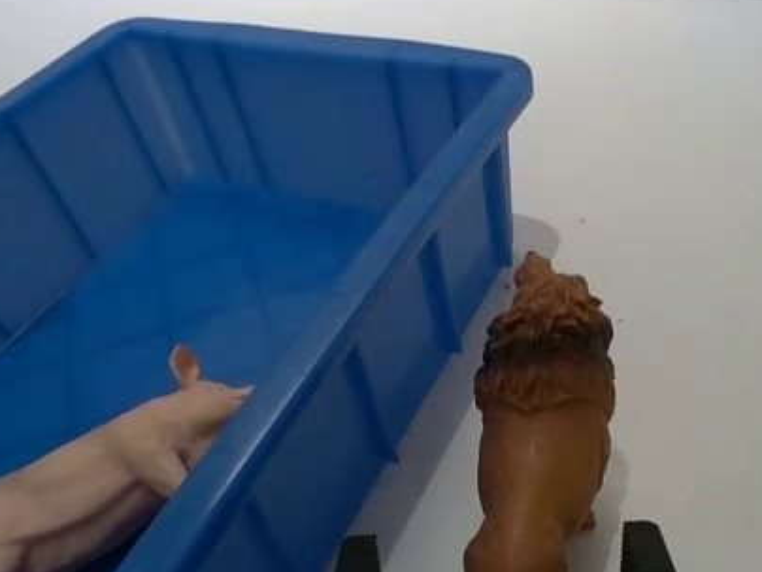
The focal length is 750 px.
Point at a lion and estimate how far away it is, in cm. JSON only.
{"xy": [540, 459], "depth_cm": 17.0}
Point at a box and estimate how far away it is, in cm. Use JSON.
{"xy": [353, 44], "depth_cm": 26.3}
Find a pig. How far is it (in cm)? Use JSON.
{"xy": [78, 487], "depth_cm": 19.7}
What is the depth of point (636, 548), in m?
0.163
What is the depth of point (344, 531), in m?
0.214
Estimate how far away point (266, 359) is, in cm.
26.2
